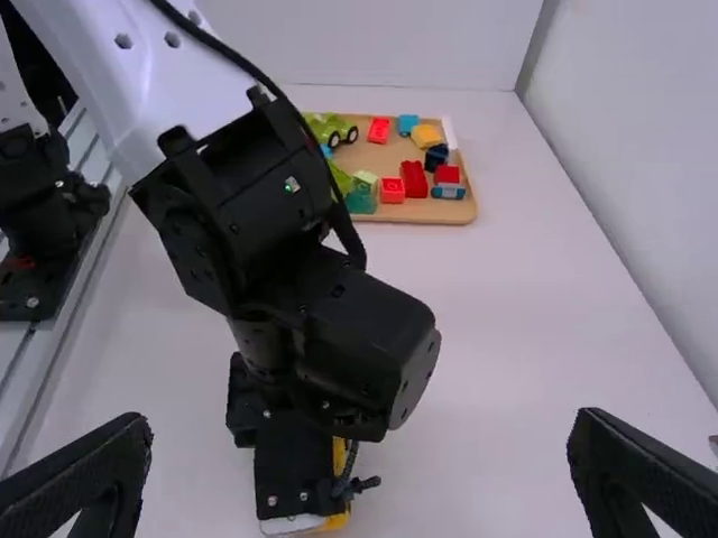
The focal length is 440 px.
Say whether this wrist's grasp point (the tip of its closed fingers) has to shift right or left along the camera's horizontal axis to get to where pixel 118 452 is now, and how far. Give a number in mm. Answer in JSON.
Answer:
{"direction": "left", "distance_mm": 47}

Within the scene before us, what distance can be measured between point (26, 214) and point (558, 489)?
0.56 m

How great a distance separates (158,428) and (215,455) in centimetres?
6.1

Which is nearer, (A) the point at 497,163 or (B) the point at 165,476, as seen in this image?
(B) the point at 165,476

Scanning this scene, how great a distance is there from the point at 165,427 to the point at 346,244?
0.28 metres

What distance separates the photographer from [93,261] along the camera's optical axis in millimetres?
502

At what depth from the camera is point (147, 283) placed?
0.51m

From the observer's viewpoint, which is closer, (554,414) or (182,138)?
(182,138)

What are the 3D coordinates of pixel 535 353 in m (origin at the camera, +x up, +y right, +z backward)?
(-0.088, 0.194, -0.487)

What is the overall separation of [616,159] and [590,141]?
0.242 feet

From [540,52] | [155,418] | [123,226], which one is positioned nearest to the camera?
[155,418]

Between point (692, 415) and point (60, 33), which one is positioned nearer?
point (60, 33)

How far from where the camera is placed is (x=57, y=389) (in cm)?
41.8

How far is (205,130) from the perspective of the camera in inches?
7.04

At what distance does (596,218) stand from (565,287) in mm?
201

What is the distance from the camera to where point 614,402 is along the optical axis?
1.494 feet

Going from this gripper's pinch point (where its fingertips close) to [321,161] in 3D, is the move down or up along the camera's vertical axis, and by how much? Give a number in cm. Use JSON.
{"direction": "up", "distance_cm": 9.0}

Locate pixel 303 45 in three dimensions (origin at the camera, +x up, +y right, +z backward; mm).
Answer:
(422, -105, -805)

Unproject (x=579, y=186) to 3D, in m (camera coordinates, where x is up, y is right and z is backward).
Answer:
(0.147, 0.366, -0.732)

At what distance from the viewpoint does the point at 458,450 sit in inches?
16.13

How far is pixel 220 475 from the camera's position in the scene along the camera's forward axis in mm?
379

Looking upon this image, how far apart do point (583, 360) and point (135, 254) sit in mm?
540

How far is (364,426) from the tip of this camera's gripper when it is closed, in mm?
145

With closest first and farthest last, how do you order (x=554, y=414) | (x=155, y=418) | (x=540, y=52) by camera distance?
(x=155, y=418), (x=554, y=414), (x=540, y=52)

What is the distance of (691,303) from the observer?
1.691 ft

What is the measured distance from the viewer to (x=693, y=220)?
513mm

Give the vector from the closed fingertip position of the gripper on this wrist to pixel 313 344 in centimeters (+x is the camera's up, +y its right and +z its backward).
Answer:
(0.1, -2.3, -11.8)
